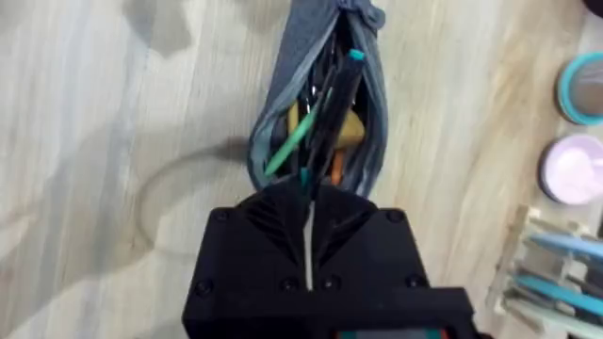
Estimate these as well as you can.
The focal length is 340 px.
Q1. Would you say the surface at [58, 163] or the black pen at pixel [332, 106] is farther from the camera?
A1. surface at [58, 163]

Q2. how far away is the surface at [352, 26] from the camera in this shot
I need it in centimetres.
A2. 27.4

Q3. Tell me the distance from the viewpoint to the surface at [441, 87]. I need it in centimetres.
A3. 38.0

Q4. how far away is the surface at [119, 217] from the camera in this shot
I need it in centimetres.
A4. 35.7

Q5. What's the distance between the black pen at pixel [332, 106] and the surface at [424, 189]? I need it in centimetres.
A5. 24.9

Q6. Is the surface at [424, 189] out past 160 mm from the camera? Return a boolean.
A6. true

